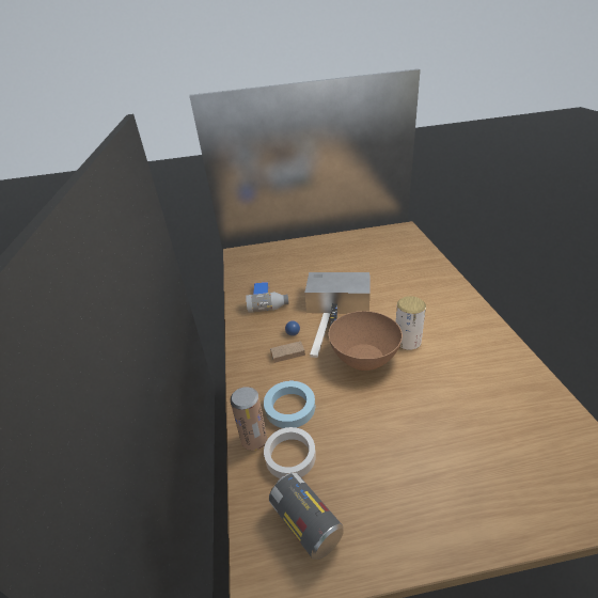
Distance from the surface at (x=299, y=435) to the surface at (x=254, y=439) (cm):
8.9 cm
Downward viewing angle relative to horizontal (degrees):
36 deg
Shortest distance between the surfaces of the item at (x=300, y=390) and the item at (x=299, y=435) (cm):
1.5 cm
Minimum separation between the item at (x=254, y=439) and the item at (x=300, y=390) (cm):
2.5 cm
